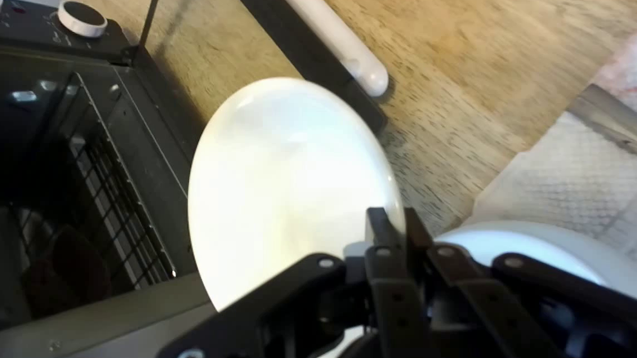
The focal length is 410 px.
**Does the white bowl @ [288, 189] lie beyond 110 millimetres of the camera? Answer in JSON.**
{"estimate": true}

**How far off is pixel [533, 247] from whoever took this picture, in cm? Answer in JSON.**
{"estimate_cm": 21.8}

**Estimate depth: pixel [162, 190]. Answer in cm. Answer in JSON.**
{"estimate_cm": 41.8}

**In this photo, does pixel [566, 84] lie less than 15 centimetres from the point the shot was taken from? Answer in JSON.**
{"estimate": false}

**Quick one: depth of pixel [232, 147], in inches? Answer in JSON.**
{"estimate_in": 8.1}

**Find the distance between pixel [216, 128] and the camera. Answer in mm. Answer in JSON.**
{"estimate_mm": 201}

